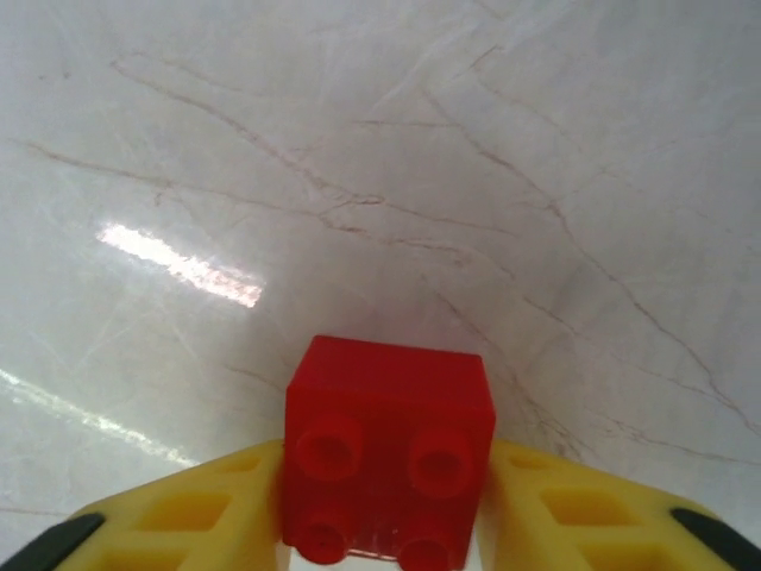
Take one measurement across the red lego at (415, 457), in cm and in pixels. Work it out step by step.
Physical size ≈ 3.2 cm
Edges: (286, 447), (486, 463)
Size in the image = √((486 - 286)² + (463 - 447)²) = 201 px
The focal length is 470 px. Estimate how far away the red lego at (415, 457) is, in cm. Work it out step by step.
Depth = focal length · physical size / size in the image = 470 · 3.2 / 201 = 7.5 cm
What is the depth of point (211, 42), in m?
0.073
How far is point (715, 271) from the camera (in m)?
0.076
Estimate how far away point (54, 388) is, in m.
0.097
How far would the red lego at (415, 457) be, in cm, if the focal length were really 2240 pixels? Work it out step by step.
Depth = focal length · physical size / size in the image = 2240 · 3.2 / 201 = 35.7 cm
